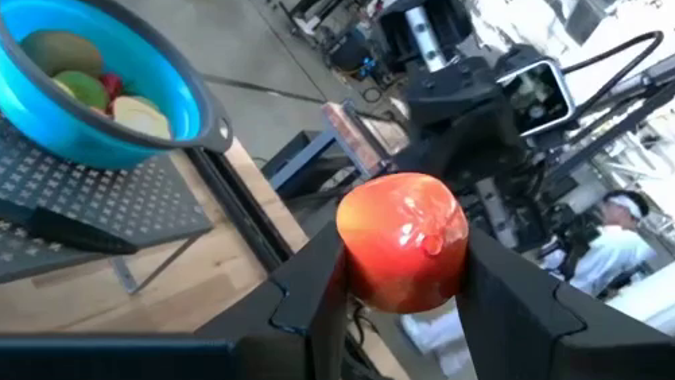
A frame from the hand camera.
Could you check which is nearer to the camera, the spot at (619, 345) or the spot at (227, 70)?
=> the spot at (619, 345)
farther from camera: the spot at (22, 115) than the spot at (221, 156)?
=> no
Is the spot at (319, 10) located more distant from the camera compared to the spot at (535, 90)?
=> yes
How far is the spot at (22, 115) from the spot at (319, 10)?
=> 521.7 cm
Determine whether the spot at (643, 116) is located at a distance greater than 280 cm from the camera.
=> no
